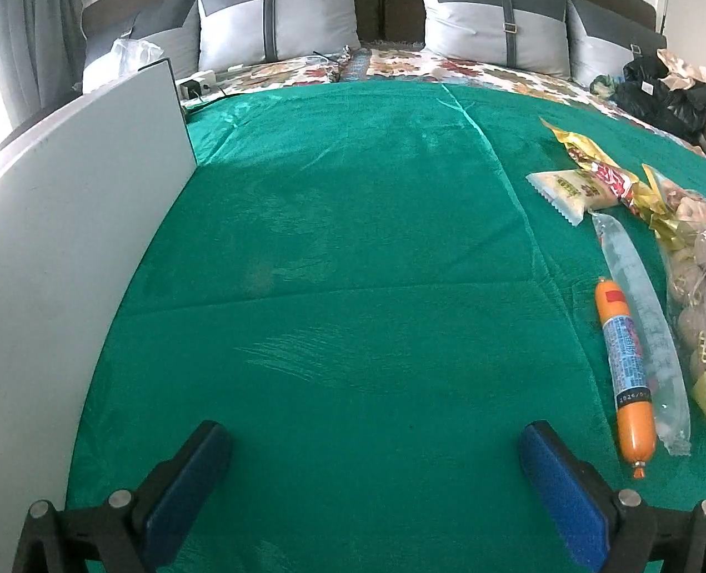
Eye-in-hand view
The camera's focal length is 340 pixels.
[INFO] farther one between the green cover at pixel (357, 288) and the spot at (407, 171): the spot at (407, 171)
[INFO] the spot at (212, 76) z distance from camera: 75.9 centimeters
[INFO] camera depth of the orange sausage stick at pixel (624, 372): 10.1 centimeters
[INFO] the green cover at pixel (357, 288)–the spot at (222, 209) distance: 10.9 centimeters
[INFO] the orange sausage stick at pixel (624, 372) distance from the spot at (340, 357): 11.6 centimeters
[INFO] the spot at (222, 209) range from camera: 20.0 centimeters
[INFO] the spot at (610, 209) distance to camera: 19.4 centimeters
